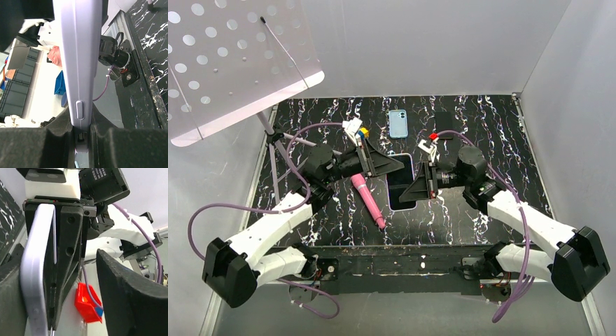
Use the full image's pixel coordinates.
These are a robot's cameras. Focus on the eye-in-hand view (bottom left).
Question: From where this photo was taken, how far away is the phone case seen at (35, 271)? Use mm. No need to be exact. Just the number.
Answer: 105

Question: Find the left/right offset of the phone case seen at (35, 271) relative to the tips of the gripper. Use mm. No need to be exact. Just the number. Count right as positive.
Answer: -16

